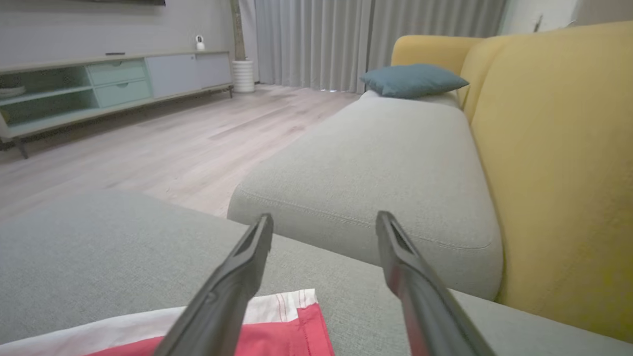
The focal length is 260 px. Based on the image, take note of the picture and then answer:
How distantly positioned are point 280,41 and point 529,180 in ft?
12.711

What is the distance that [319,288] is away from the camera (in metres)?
0.276

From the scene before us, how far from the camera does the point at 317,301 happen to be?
24.6 centimetres

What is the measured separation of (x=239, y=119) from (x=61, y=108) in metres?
1.163

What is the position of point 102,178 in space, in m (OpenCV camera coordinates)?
(-1.083, 0.004, 1.296)

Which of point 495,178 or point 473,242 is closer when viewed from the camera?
point 473,242

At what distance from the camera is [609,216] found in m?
0.266

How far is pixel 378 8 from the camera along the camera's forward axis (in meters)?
3.102

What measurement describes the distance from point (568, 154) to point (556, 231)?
11.0 cm

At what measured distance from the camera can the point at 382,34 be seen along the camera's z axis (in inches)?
125.58

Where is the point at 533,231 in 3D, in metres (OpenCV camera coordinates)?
(0.336, 0.082, 0.378)

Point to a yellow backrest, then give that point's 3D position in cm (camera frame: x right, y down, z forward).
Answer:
[570, 174], at (33.9, -0.5, 32.6)

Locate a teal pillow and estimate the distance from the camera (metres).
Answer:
[412,79], 1.401 metres

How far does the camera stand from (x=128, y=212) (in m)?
0.415

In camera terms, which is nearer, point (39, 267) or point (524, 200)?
point (39, 267)

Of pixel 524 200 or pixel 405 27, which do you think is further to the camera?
pixel 405 27

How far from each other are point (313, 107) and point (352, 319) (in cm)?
261.7

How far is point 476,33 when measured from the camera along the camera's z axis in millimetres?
2809

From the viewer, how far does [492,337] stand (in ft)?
0.744
